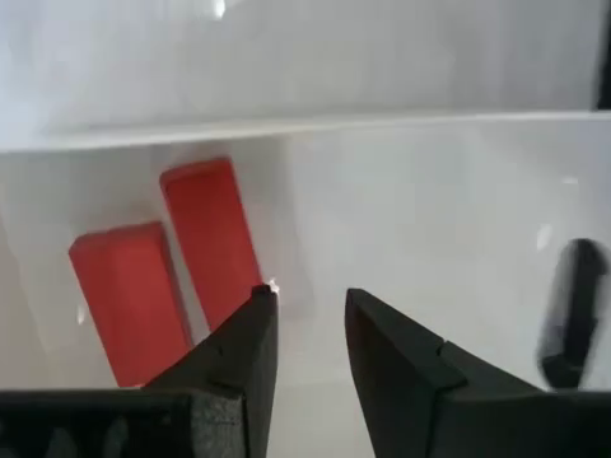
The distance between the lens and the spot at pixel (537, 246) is 0.209 meters.
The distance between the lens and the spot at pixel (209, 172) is 0.143 meters.
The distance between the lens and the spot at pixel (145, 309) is 0.144 meters.
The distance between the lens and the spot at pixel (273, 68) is 0.148 meters.
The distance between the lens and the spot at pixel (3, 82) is 0.128 meters.
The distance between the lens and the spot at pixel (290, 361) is 0.196 meters.
